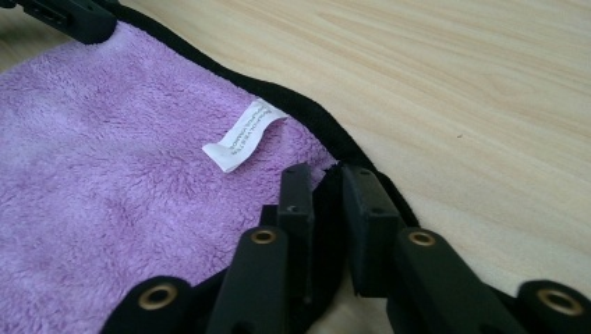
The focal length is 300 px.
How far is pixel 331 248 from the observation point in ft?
0.28

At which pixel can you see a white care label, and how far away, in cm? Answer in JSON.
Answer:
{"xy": [244, 134], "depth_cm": 10.6}

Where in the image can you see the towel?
(105,160)

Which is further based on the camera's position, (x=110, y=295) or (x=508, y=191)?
(x=508, y=191)

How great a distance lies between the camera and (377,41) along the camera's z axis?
0.511 feet

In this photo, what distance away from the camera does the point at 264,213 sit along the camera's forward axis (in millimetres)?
84

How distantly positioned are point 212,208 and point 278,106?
46 mm

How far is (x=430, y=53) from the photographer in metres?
0.15

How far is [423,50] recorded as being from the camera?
148mm

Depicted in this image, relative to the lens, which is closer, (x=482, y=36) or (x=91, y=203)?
(x=91, y=203)

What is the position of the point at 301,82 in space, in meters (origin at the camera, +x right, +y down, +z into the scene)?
(0.003, -0.041, 0.149)

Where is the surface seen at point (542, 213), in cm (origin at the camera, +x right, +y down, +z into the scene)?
(8.5, 1.6, 10.4)

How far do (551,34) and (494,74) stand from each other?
0.04 meters

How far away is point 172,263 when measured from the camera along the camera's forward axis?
87 mm

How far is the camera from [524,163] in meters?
0.11

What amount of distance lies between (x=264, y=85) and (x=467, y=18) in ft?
0.37

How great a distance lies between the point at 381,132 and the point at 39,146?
154mm

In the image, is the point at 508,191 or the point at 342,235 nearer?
the point at 342,235

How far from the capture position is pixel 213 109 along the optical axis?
124 millimetres
